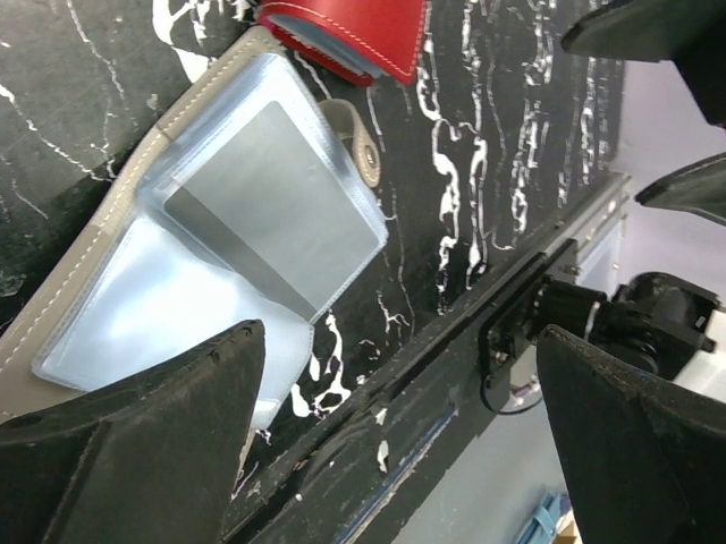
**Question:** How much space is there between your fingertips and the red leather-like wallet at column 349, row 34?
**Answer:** 4.6 inches in a straight line.

